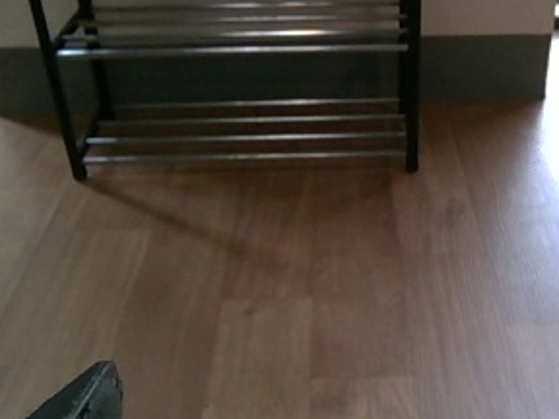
Which of the point at (x=451, y=210) and the point at (x=55, y=169) is the camera farther from? The point at (x=55, y=169).
Can you measure the point at (x=88, y=169) to the point at (x=274, y=169), in cm? Write numbers in words. Twenty-eight centimetres.
Compute the depth of the point at (x=482, y=386) in camera coordinates. In cm, please. Write numbers in words. Seventy-seven centimetres.
What's the depth to the point at (x=88, y=169), in cm? Write numbers in words. One hundred twenty centimetres.
